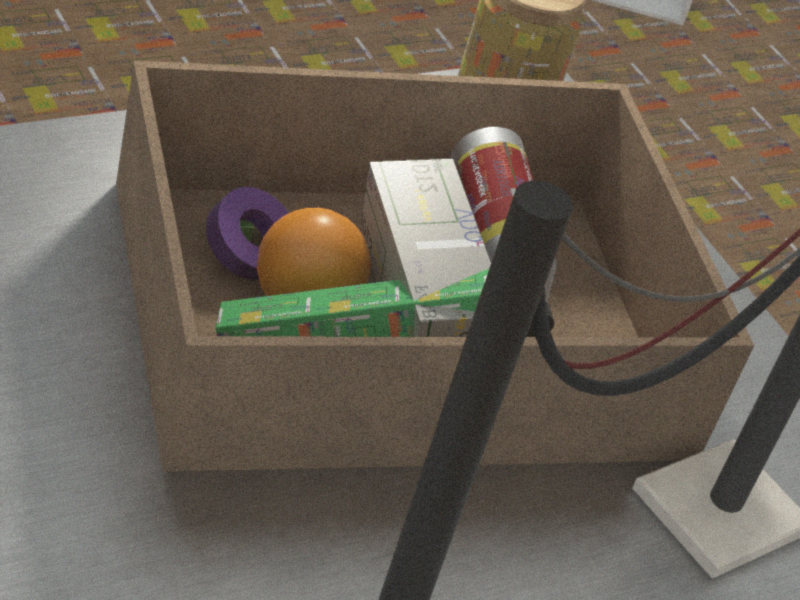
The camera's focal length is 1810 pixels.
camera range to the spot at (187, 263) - 1.37 m.
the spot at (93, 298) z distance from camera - 1.33 m.
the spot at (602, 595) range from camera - 1.22 m.
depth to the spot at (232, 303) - 1.28 m.
